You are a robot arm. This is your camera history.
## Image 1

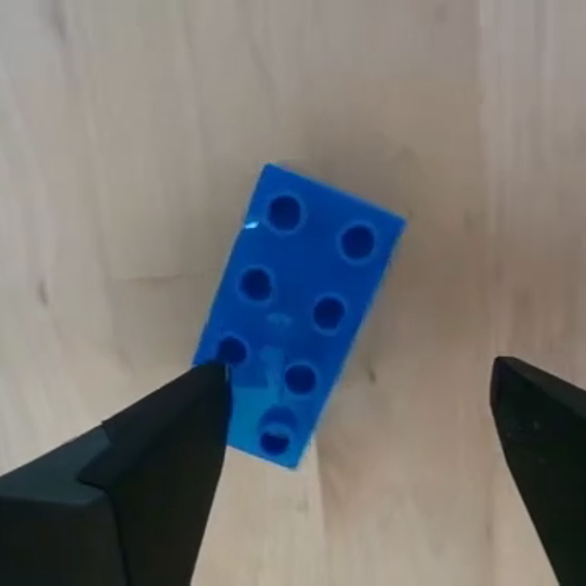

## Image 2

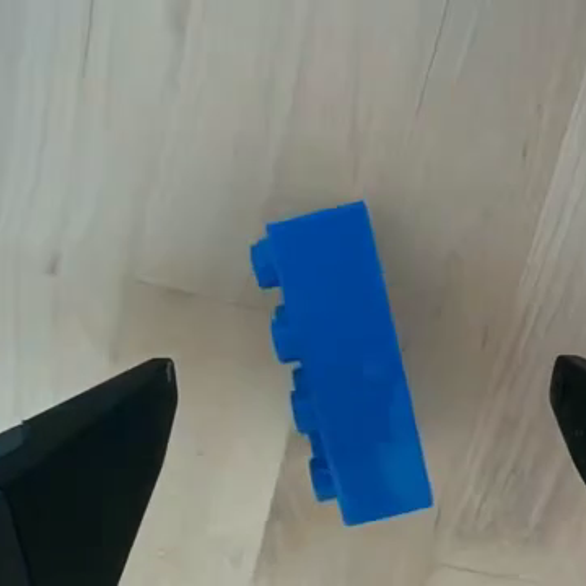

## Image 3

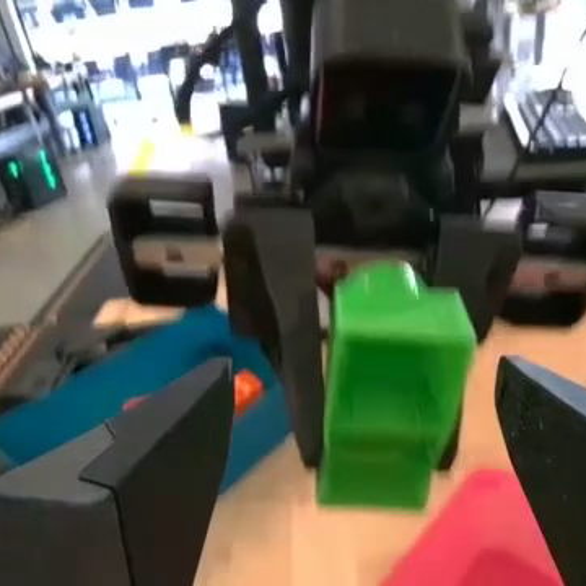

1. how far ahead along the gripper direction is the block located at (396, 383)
0.016 m
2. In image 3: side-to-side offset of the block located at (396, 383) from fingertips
0.009 m right
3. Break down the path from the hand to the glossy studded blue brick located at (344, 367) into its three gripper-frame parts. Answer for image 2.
0.005 m left, then 0.008 m up, then 0.005 m back
